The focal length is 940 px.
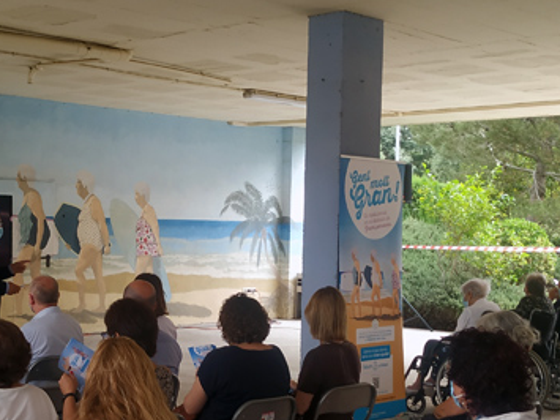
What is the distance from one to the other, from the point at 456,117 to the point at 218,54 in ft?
17.8

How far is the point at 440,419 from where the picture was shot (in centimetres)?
424

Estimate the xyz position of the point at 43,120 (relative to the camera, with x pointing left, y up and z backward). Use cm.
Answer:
(322, 121, -1270)

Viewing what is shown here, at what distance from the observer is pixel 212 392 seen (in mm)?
4226

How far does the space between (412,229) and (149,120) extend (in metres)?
7.23

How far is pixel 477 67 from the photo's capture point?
31.8 ft

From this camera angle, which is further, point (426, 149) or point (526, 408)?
point (426, 149)

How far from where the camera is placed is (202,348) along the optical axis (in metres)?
4.90

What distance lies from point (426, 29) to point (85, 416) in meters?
5.72

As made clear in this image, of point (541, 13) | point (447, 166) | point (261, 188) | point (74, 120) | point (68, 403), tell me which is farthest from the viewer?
point (447, 166)

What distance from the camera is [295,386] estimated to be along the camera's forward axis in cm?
495

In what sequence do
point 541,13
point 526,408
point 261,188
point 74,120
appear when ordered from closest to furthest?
point 526,408 < point 541,13 < point 74,120 < point 261,188

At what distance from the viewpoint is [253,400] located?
4093mm

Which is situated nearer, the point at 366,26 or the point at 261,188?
the point at 366,26

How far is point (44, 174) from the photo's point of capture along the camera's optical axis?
41.6 feet

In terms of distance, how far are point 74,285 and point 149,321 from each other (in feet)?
29.8

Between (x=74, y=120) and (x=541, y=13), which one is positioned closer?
(x=541, y=13)

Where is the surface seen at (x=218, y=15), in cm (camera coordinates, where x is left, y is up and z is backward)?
(49, 151, -744)

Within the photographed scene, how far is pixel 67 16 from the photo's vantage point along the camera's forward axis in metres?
7.54

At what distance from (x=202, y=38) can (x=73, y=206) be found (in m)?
5.28

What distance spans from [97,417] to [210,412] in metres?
1.47

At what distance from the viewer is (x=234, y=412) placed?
4.21m

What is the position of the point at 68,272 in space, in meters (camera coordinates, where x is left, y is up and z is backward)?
(2.97, -0.87, -12.97)
